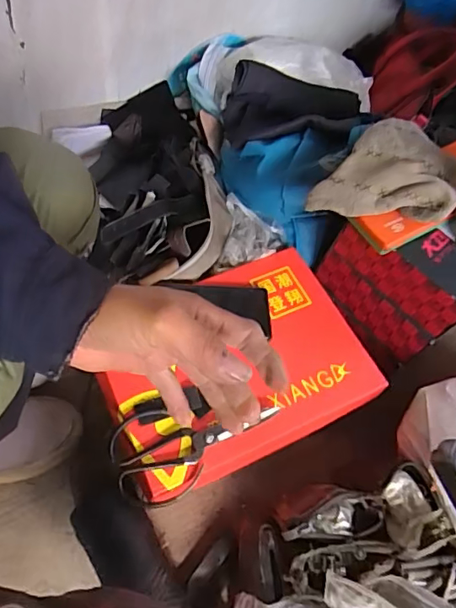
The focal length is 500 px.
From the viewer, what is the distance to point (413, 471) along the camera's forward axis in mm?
638

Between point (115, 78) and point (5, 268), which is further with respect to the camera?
point (115, 78)

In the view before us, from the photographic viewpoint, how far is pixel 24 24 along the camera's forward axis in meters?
0.564

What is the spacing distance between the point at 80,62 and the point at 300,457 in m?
0.614

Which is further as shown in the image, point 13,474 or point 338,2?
point 338,2

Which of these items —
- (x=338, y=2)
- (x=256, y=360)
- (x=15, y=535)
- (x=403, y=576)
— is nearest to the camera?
(x=256, y=360)

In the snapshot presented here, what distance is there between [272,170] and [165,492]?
16.13 inches

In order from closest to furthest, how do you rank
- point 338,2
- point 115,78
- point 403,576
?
1. point 403,576
2. point 115,78
3. point 338,2

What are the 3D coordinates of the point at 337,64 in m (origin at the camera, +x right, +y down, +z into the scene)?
(0.169, -0.371, 0.763)

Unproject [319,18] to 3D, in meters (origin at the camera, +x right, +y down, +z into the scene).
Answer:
(0.151, -0.469, 0.798)

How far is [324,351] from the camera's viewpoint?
657 millimetres

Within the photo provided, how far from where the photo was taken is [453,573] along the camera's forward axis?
59.2cm

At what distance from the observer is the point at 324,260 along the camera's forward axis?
702 mm

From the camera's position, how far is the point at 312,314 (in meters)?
0.679

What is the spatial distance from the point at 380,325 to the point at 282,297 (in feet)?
0.431

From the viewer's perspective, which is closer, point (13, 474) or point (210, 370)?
point (210, 370)

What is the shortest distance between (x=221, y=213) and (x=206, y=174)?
0.220ft

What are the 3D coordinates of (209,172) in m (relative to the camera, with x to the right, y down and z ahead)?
(-0.027, -0.196, 0.727)

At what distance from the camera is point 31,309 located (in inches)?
11.51

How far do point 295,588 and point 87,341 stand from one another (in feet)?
1.279

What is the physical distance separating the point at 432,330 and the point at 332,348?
0.375 ft

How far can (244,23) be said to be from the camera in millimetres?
735

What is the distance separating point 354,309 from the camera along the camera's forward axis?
0.717 meters
